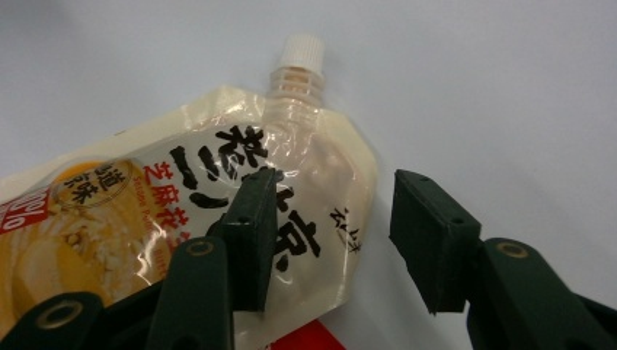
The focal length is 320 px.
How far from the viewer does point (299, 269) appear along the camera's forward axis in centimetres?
9.8

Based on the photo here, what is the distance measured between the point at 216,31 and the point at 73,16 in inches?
2.61

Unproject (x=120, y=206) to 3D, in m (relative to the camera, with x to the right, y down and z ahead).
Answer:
(-0.060, 0.010, 0.100)

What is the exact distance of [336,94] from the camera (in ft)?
0.449

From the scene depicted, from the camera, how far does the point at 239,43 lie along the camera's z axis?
0.472ft

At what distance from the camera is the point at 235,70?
0.455 ft

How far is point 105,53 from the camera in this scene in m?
0.139

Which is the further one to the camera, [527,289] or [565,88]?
[565,88]

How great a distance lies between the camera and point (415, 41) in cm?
14.8

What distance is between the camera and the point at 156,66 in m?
0.138

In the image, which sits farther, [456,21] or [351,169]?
[456,21]

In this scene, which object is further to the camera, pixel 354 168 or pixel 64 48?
pixel 64 48

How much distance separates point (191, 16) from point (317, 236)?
0.120 metres

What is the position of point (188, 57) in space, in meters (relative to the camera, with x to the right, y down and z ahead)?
(-0.053, -0.052, 0.140)

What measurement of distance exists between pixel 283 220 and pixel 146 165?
0.053m

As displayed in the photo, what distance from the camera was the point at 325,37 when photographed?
0.147 meters

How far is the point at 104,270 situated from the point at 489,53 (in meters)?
0.176
